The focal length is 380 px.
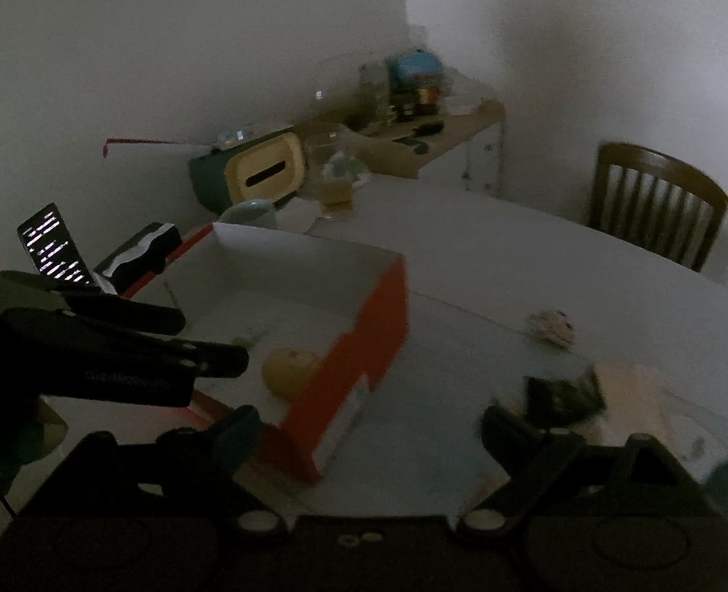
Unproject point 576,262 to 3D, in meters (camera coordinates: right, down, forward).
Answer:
(0.315, -0.053, 0.507)

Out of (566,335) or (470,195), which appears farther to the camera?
(470,195)

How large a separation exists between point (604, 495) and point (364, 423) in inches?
12.24

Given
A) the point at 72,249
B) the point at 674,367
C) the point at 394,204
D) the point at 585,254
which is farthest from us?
the point at 394,204

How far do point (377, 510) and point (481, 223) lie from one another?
0.478 metres

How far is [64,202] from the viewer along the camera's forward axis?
1.593 feet

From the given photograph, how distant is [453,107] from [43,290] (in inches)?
46.67

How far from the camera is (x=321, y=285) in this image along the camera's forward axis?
45.0cm

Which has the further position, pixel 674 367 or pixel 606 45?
pixel 606 45

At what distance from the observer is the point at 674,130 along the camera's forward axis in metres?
0.778

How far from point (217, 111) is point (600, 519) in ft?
2.732

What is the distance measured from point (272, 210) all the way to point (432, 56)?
0.931 meters

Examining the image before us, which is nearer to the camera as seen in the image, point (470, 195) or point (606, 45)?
point (470, 195)

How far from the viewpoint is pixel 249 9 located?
632 millimetres

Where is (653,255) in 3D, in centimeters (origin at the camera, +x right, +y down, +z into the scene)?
(48.2, -7.6, 50.5)

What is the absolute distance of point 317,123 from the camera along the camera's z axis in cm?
81.4

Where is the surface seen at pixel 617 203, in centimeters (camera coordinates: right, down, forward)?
(80.5, -30.9, 100.9)

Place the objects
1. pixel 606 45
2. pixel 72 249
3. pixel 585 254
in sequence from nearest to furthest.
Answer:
pixel 72 249 → pixel 585 254 → pixel 606 45

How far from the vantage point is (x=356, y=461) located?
32.1cm

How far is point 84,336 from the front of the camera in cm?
11.8

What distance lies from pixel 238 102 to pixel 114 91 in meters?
0.282

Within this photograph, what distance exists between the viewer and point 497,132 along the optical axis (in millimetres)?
1103

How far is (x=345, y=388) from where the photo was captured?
31.3 centimetres
